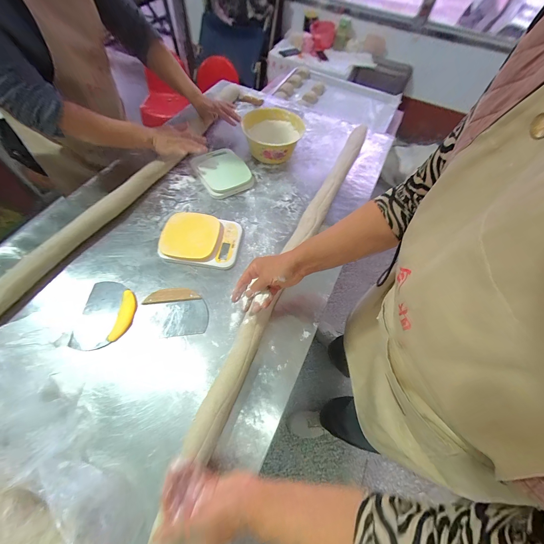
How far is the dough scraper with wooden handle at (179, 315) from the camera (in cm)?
55.3
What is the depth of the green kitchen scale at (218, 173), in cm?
77.1
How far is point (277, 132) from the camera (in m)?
0.77
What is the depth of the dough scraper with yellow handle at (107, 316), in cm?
54.2
